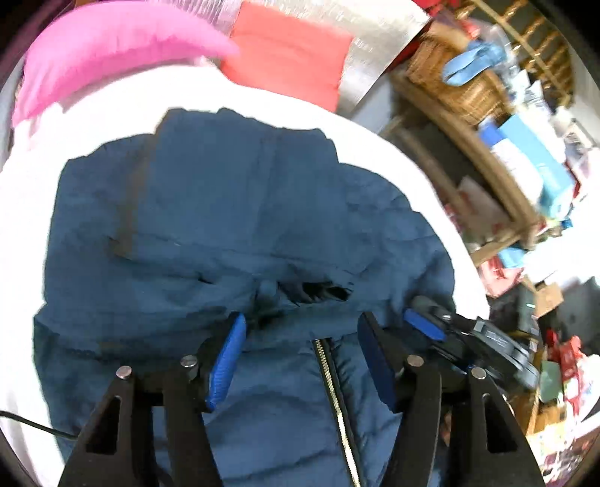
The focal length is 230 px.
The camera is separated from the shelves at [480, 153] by 17.7 inches.
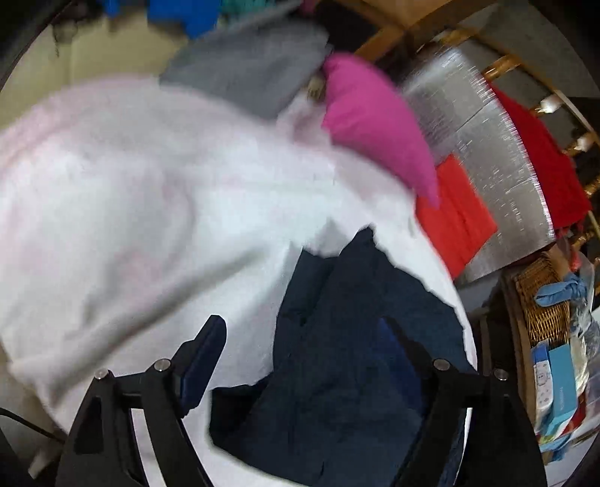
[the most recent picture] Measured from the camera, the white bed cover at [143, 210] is 6.9 inches away.
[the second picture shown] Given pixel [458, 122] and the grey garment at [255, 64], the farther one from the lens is pixel [458, 122].
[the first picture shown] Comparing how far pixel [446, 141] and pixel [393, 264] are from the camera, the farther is pixel [446, 141].
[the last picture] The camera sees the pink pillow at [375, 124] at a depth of 13.7 inches.
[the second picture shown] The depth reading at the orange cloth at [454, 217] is 28.6 inches.
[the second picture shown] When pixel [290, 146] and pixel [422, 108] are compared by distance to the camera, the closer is pixel [290, 146].
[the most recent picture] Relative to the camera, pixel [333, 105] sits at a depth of 13.7 inches.
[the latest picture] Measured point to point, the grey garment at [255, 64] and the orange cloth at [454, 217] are 32.1 inches apart.
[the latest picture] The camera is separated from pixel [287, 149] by 15.3 inches.
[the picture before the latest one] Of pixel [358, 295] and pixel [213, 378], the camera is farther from pixel [358, 295].
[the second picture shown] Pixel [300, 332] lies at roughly 7.8 inches from the camera.
